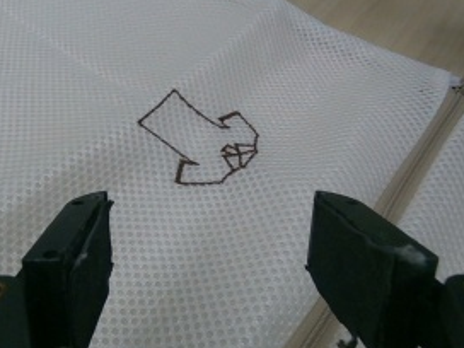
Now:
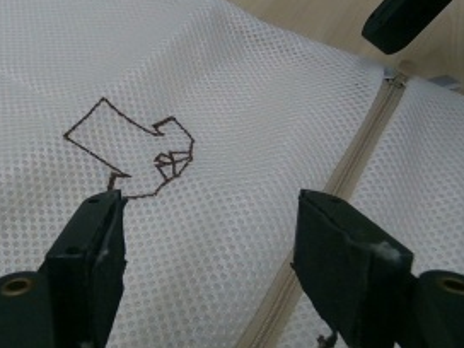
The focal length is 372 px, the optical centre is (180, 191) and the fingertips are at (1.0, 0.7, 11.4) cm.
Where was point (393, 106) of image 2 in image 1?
[459, 113]
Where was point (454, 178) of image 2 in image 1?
out of view
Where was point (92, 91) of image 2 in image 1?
[164, 82]
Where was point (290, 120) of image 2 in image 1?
[354, 121]
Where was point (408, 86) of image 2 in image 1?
out of view
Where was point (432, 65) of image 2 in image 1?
out of view
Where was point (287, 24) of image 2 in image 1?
[350, 29]
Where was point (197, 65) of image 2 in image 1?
[261, 64]
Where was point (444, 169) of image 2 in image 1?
out of view
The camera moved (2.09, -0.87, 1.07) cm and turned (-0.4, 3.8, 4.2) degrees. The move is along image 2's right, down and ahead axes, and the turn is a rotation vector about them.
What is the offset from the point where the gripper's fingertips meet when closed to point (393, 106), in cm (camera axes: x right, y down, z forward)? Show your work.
Same point in image 1: (459, 113)
Lens distortion: small
Without the rotation = (459, 113) rotated by (0.4, -3.8, -4.2) degrees = (417, 95)
Shift in x = 417 - 393 = 24 px
Pixels from centre = 417 - 180 = 237 px
Depth = (focal length * move right - pixels from centre * move ahead) / shift = (372 * 2.09 - 237 * 1.07) / 24 = (777.48 - 253.59) / 24 = 523.89 / 24 = 21.8 cm
Right of the camera = (x - centre x) * depth / focal length = (393 - 180) * 21.8 / 372 = 12.5 cm
Down from the camera = (y - centre y) * depth / focal length = (106 - 191) * 21.8 / 372 = -5.0 cm
Offset = (right, down, depth) - fingertips = (12.5, -5.0, 21.8) - (1.0, 0.7, 11.4) = (11.5, -5.7, 10.4) cm
Between the fingers? no
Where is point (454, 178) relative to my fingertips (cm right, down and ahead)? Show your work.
Same point in image 1: out of view, so can't triangulate
Depth: about 19.4 cm
Right of the camera: about 14.5 cm
Down from the camera: about -0.7 cm
Offset = (right, down, depth) - fingertips = (14.5, -0.7, 19.4) - (1.0, 0.7, 11.4) = (13.5, -1.4, 8.0) cm
Between the fingers? no
